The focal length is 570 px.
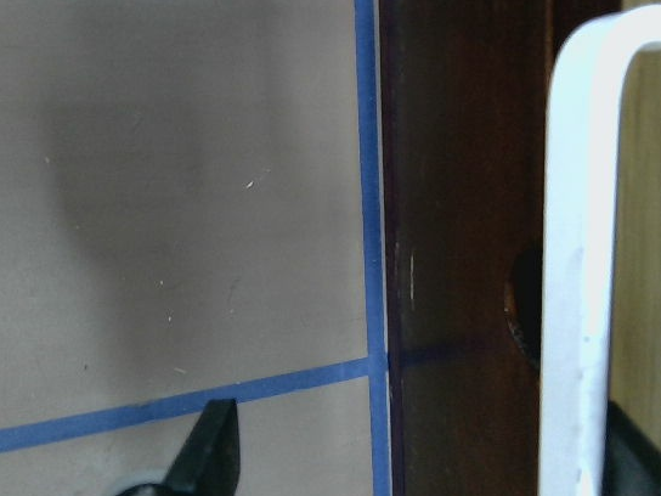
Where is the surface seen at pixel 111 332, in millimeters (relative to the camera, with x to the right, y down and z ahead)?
(-94, 36, 250)

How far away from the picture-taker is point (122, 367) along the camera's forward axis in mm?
254

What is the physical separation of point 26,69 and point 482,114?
0.577 feet

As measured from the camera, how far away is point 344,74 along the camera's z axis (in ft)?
0.855

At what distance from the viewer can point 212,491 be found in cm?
11.9

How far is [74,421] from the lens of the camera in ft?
0.824

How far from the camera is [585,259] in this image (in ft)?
0.380

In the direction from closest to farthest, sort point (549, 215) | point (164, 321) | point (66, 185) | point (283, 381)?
1. point (549, 215)
2. point (66, 185)
3. point (164, 321)
4. point (283, 381)

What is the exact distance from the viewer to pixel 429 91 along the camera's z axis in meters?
0.235

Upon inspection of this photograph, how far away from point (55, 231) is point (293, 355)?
118mm

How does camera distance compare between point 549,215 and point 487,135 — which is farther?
point 487,135

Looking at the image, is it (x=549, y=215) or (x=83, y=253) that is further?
(x=83, y=253)

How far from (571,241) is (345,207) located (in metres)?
0.162

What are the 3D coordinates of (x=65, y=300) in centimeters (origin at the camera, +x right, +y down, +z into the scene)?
(-11.0, 2.2, 24.2)

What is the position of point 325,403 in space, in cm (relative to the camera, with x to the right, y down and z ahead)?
(-0.3, 7.8, 28.8)

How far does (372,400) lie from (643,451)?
0.192 meters

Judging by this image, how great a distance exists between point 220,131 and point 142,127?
0.104 feet

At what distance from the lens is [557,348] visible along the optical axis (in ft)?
0.408

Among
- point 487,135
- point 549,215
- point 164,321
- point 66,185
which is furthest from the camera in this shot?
point 164,321

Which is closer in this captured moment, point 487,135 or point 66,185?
point 487,135

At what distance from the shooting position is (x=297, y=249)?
26.9 cm

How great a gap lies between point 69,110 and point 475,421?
210 millimetres

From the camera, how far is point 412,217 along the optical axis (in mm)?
257
